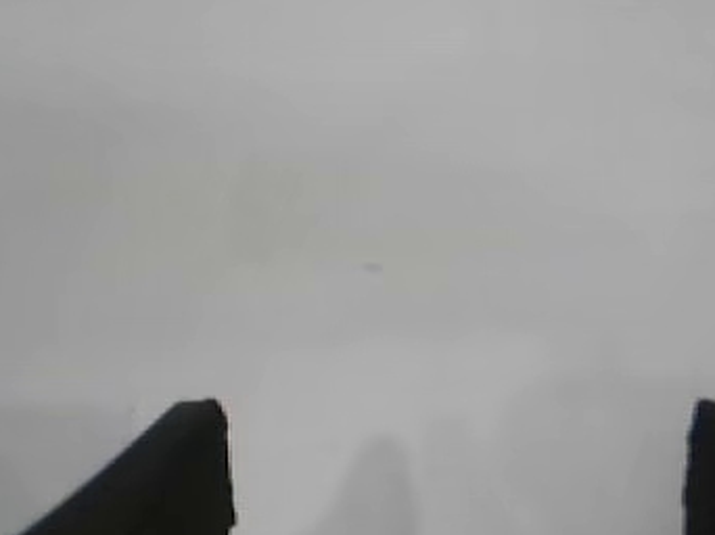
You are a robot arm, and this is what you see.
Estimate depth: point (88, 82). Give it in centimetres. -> The camera is 26.6 centimetres from point (88, 82).
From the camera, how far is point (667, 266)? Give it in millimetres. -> That's 280 millimetres.
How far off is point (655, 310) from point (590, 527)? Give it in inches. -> About 2.3 inches.
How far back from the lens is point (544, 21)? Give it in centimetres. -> Maybe 29.9 centimetres.
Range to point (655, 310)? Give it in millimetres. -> Approximately 275 millimetres.
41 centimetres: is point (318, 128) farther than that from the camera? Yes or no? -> No.
